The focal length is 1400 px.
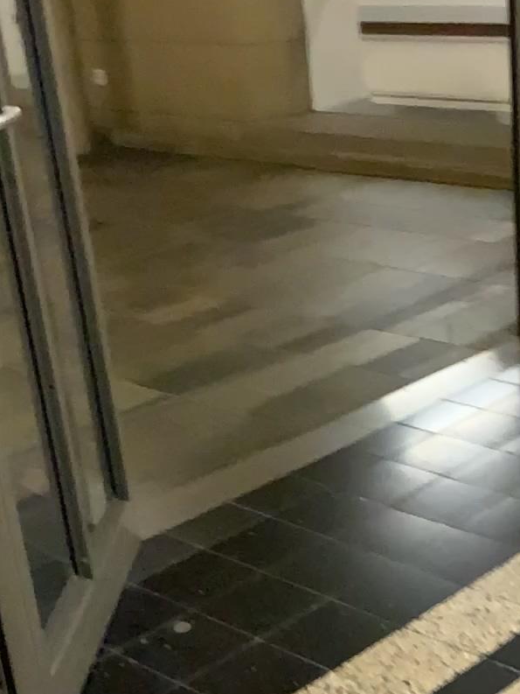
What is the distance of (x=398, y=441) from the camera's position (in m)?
3.57

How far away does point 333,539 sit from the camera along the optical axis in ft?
10.0

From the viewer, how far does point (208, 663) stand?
8.61 feet

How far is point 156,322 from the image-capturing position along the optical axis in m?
4.77

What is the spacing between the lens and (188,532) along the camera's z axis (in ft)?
10.4

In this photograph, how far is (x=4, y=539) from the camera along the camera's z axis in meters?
2.34
